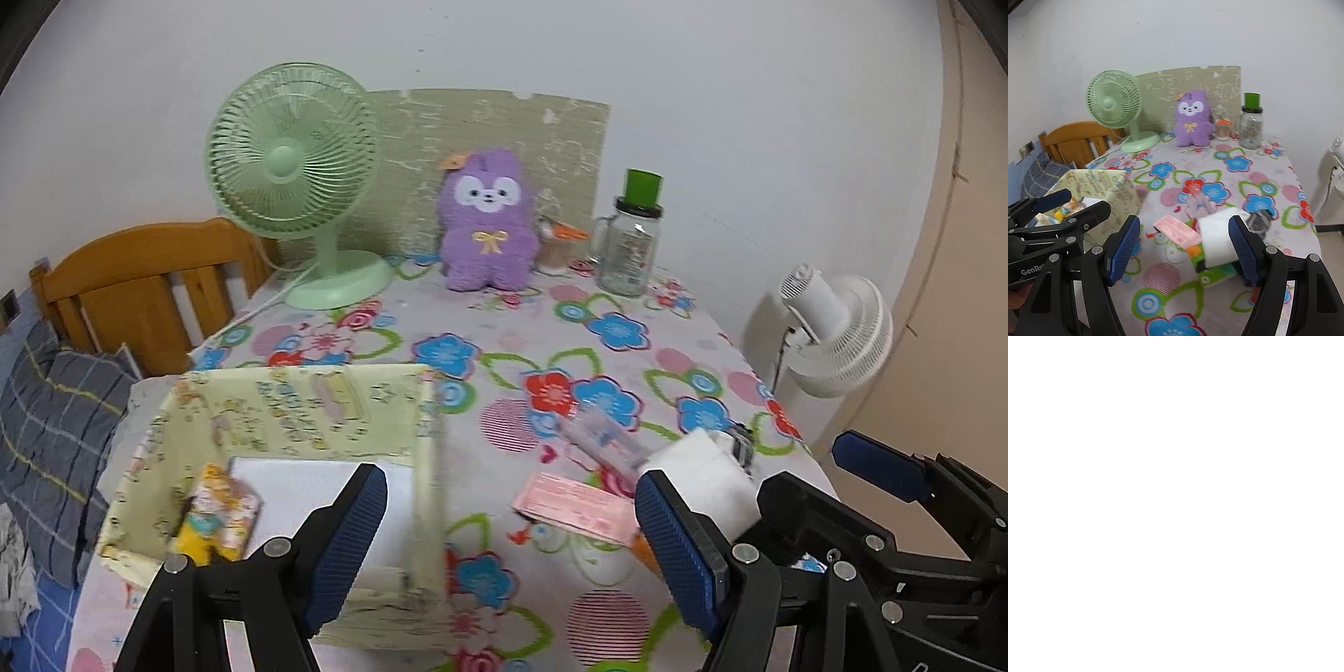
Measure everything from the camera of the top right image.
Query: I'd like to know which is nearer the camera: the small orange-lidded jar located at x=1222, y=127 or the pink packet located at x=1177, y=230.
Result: pink packet
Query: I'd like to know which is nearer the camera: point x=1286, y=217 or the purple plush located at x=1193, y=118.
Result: point x=1286, y=217
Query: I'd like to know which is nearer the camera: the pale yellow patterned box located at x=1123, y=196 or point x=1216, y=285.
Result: point x=1216, y=285
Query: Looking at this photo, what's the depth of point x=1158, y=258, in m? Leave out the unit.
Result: 0.237
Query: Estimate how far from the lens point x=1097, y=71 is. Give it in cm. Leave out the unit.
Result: 62.5
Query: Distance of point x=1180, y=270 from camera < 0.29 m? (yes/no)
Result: yes
